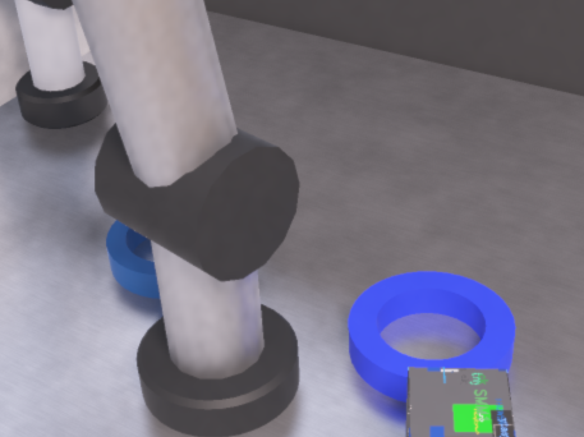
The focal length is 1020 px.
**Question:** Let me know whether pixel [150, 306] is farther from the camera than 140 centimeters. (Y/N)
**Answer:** N

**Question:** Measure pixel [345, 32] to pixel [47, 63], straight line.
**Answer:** ~33.5 centimeters

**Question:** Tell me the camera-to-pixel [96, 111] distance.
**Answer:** ~102.5 centimeters

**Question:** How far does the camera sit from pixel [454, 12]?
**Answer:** ~104.7 centimeters

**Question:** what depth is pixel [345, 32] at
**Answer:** ~113.5 centimeters

